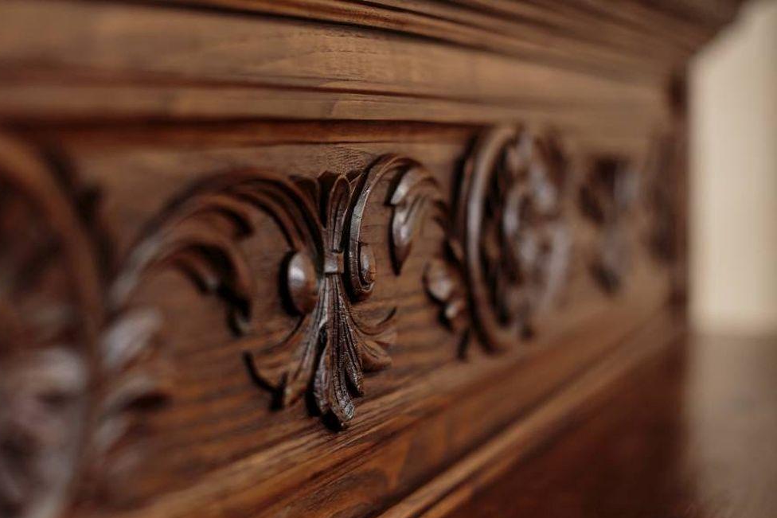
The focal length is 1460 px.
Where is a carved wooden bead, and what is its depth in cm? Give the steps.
Position in the image: (301, 282)
Edges: (297, 251), (305, 313)
Span in the image = sqrt((305 - 297)^2 + (313 - 251)^2) = 63 px
Real span ≈ 2.1 cm
Depth = focal length * real span / span in the image = 1460 * 2.1 / 63 = 48.7 cm
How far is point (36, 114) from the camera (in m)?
0.383
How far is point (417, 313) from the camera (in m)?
0.601
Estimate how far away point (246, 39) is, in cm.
45.7
